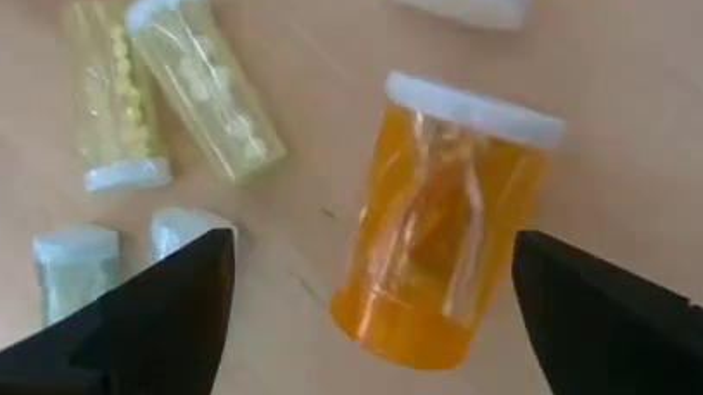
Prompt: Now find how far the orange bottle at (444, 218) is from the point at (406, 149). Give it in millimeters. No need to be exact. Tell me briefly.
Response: Looks like 18 mm.

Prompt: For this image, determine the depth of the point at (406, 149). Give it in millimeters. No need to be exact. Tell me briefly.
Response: Around 133 mm.

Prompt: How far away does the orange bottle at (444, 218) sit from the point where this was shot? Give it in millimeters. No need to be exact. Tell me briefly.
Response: Somewhere near 131 mm.

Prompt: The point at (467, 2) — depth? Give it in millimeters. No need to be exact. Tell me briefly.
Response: Estimated at 135 mm.

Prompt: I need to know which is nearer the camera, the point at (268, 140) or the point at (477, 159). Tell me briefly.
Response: The point at (477, 159) sits closer.

